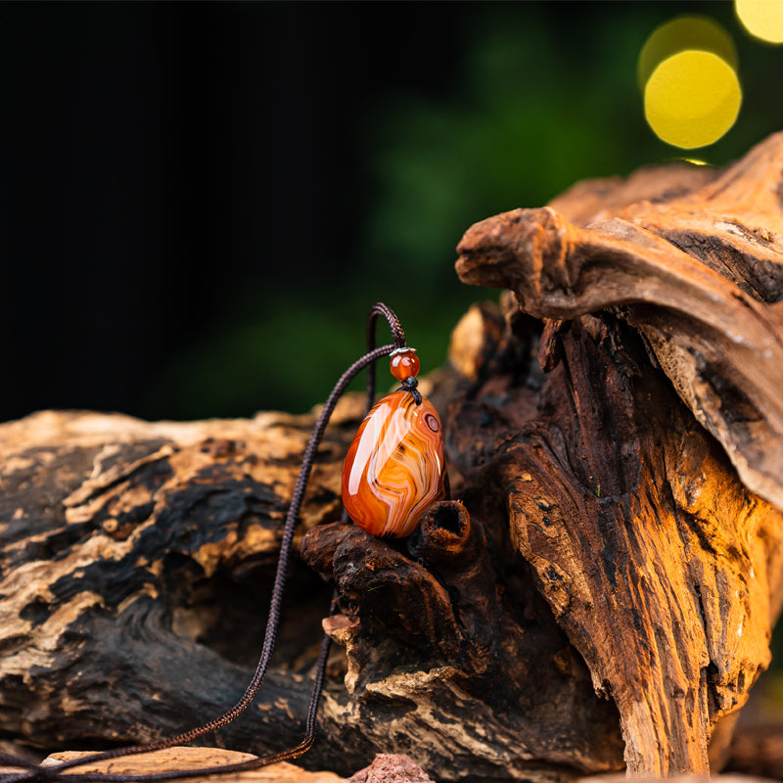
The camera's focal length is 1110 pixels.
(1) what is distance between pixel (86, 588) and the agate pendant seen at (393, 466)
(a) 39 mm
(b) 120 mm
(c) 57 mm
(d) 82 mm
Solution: (d) 82 mm
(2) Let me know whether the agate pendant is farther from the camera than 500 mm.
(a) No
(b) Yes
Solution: (a) No
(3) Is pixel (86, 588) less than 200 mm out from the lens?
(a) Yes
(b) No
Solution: (b) No
